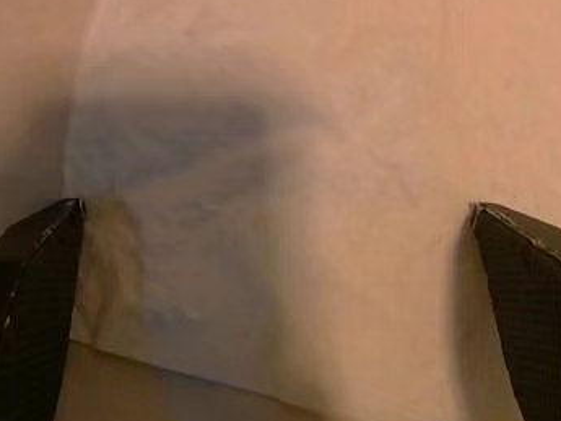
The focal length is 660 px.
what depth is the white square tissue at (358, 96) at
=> 10.9 centimetres
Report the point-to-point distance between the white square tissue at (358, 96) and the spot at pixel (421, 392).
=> 4.7 centimetres
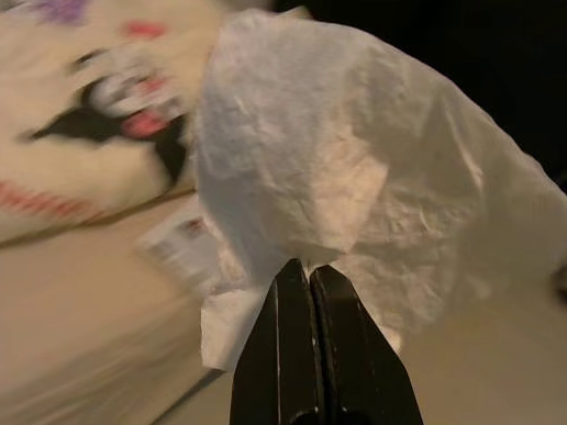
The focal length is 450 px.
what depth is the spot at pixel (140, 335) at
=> 50.6 centimetres
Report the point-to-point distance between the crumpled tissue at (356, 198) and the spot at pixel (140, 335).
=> 45.8 centimetres
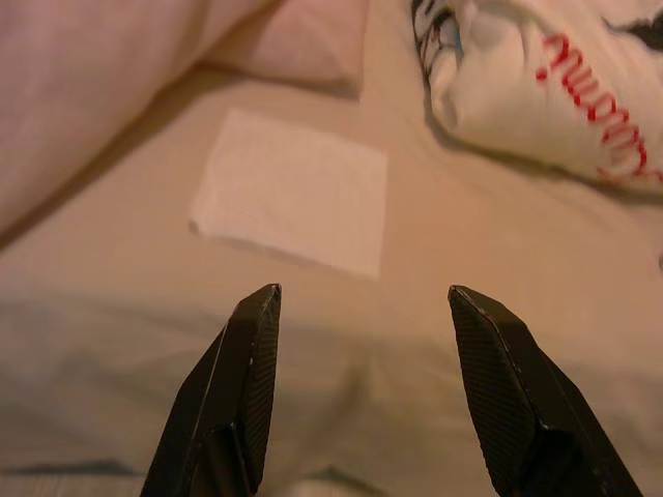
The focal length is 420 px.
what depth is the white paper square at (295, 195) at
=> 23.8 centimetres
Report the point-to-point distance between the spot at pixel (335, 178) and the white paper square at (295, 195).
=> 2.9 centimetres
